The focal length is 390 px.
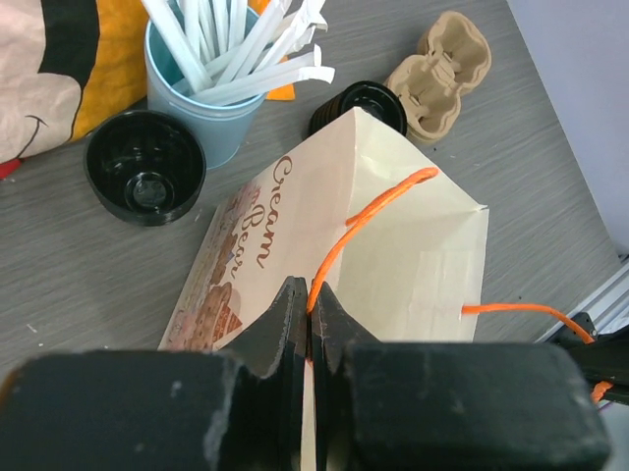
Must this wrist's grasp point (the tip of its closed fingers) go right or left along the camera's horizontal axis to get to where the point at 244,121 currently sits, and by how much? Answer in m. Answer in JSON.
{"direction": "left", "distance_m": 0.061}

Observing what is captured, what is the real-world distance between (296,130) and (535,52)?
528mm

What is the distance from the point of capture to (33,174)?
38.0cm

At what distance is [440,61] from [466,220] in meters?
0.351

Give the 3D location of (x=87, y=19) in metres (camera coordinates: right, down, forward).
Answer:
(-0.176, -0.169, 0.296)

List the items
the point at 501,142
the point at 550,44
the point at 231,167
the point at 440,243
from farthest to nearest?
the point at 550,44, the point at 501,142, the point at 231,167, the point at 440,243

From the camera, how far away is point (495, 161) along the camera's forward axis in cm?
62.8

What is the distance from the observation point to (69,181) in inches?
15.40

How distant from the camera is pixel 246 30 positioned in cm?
34.7

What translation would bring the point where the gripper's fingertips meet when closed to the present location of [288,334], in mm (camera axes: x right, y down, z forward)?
(-3, 4, -60)

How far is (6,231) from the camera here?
0.365 meters

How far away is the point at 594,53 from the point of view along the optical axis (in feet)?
2.132

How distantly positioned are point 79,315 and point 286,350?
0.379 meters

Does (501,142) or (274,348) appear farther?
(501,142)

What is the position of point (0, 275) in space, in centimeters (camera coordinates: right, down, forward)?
(-29.5, 3.5, 35.8)

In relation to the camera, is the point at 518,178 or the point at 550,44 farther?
the point at 550,44

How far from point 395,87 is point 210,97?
0.248 meters

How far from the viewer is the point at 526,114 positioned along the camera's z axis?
67.4cm

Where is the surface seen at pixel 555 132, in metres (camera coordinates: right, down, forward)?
(0.439, -0.192, 0.699)

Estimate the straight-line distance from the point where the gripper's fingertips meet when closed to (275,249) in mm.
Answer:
68

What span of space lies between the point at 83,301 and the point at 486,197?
22.21 inches

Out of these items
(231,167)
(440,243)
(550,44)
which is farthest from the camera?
(550,44)

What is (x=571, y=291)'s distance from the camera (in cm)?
65.1

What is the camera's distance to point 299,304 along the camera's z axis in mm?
112

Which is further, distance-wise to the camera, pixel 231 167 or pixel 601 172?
pixel 601 172

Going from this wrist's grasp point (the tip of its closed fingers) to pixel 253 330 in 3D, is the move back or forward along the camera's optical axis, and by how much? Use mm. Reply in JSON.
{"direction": "back", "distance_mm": 58}

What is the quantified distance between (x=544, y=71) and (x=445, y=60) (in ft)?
0.877
